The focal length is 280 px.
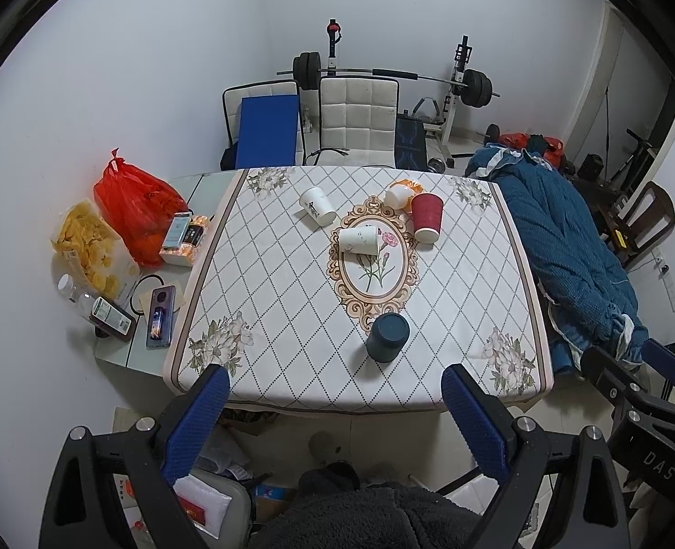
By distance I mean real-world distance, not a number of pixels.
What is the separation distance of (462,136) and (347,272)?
2.49 meters

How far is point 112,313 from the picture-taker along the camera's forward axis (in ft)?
1.52

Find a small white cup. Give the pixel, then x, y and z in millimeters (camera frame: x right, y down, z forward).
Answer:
(398, 194), at (158, -207, 682)

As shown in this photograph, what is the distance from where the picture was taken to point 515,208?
1339mm

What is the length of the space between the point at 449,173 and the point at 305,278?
1.84 meters

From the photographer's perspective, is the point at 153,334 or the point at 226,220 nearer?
the point at 153,334

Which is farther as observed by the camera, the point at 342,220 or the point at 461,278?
the point at 342,220

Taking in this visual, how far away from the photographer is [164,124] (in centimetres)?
74.3

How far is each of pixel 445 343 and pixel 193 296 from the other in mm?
579

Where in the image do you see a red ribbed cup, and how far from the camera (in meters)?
[427,217], 0.628 meters

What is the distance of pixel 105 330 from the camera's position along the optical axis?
452mm

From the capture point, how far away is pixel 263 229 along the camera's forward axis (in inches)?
27.36

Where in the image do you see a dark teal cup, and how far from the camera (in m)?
[388, 338], 0.434 m

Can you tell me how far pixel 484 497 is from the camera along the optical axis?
53.3 centimetres

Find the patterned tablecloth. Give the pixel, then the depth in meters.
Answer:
(287, 341), 0.537 meters

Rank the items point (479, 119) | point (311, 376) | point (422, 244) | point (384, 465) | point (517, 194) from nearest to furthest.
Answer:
point (311, 376), point (422, 244), point (384, 465), point (517, 194), point (479, 119)

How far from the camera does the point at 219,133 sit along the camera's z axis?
118.2 centimetres

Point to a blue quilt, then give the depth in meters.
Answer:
(565, 252), 1.044 meters

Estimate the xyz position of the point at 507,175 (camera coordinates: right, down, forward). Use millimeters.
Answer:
(1113, -659, 1477)

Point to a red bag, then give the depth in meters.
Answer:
(137, 207), 0.560 meters

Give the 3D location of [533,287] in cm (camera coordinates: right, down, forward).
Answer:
(52.0, 2.9, 59.6)

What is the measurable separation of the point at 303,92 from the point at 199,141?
1325 mm

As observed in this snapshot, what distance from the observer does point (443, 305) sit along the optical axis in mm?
575
